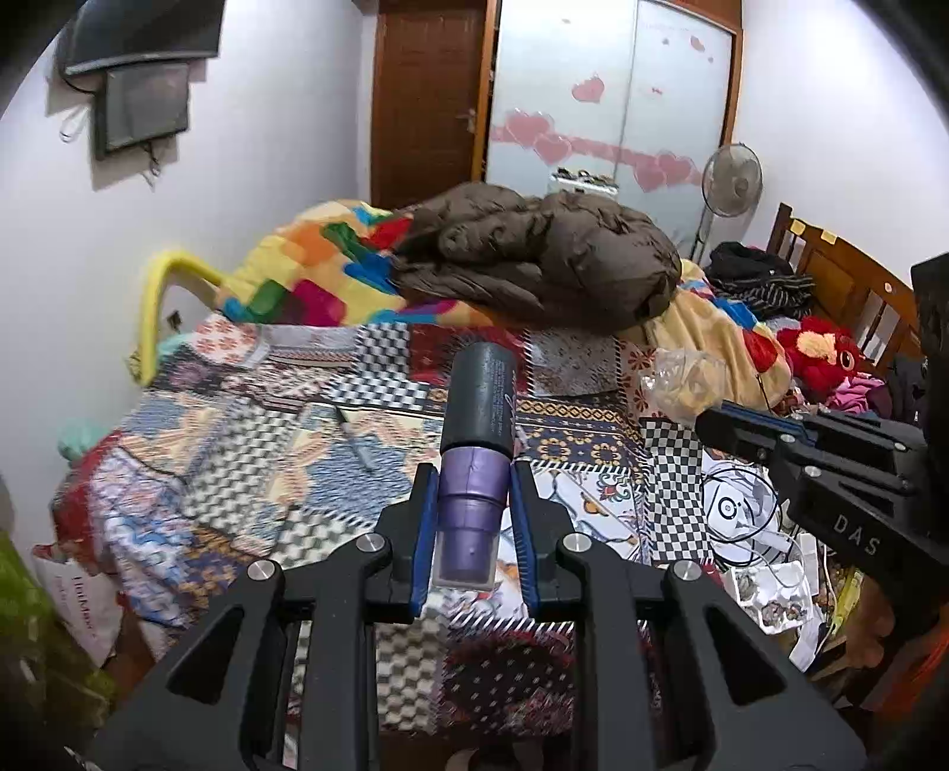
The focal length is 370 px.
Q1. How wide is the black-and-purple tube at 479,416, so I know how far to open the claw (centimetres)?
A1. 2.1 centimetres.

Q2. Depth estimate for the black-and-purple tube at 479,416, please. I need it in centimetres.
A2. 11.8 centimetres.

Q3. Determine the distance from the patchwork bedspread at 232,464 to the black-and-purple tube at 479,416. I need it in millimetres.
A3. 435 millimetres.

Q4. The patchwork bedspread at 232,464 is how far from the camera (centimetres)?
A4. 39.5 centimetres.

